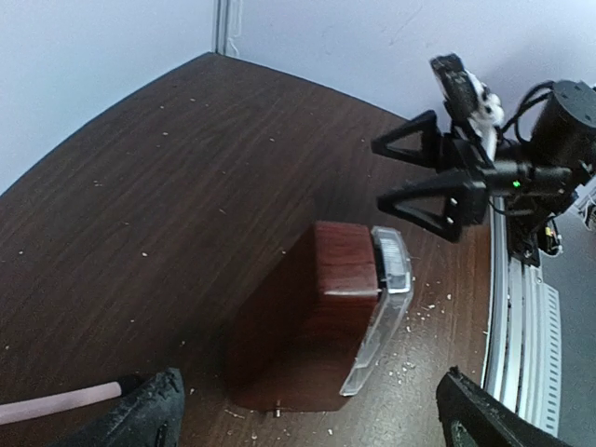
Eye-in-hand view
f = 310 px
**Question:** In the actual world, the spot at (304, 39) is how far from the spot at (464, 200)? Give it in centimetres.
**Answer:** 58.8cm.

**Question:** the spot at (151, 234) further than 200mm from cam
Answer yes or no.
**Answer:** Yes.

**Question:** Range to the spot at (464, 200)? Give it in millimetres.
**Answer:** 228mm.

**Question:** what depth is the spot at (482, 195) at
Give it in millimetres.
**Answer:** 227mm.

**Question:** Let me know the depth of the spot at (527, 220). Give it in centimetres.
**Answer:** 44.5cm.

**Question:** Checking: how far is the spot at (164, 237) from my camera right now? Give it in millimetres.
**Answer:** 339mm.

